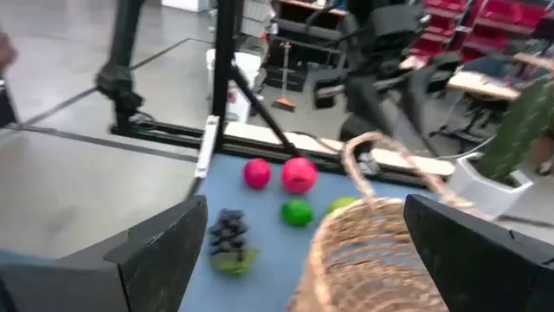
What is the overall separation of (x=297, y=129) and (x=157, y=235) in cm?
264.2

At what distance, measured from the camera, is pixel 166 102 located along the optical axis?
264.1cm

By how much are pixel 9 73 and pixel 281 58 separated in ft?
9.323

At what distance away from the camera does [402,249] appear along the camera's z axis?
1.450 ft

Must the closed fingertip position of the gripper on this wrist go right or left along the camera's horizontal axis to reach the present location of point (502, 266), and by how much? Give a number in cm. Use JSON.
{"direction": "right", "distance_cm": 4.2}

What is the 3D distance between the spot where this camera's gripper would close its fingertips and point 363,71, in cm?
27.5

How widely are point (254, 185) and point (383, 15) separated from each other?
0.424 meters

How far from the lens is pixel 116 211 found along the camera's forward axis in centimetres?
151.6

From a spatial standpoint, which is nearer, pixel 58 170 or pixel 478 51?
pixel 58 170

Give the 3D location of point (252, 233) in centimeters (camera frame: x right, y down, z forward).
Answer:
(-4.9, 14.5, 53.4)

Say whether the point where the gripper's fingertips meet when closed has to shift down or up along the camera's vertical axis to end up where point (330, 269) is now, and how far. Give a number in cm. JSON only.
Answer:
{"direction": "down", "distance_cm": 16.1}

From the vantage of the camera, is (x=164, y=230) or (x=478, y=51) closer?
(x=164, y=230)

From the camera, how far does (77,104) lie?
2.338 m

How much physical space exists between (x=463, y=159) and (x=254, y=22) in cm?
228.1

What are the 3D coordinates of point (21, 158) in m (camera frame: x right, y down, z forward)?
(-1.592, 0.006, 1.717)

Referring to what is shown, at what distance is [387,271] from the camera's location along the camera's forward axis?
472mm

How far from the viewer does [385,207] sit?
0.368 meters

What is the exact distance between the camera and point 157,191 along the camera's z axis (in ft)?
5.578

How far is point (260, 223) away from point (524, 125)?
0.551 meters

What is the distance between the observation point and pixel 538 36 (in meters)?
3.514

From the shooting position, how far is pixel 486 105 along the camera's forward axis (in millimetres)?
2793

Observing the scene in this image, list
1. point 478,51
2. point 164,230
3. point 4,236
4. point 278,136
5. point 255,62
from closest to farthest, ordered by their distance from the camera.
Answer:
point 164,230 < point 278,136 < point 4,236 < point 255,62 < point 478,51

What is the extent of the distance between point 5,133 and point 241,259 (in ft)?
7.591

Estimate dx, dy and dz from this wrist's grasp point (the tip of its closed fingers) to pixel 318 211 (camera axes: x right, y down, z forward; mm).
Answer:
(79, 102, 509)

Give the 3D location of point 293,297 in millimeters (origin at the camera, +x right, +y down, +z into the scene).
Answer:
(25, 219, 436)

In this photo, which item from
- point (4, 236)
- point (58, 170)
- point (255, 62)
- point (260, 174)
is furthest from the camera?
point (255, 62)
